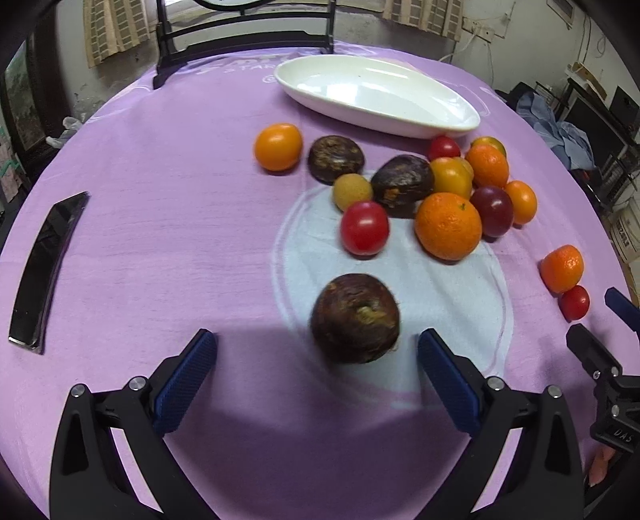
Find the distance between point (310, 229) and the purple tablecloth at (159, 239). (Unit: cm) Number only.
10.0

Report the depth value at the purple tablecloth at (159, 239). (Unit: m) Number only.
0.138

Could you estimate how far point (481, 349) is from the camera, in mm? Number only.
113

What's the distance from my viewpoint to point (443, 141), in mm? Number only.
177

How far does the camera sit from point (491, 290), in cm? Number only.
13.3

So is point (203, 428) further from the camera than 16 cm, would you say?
No

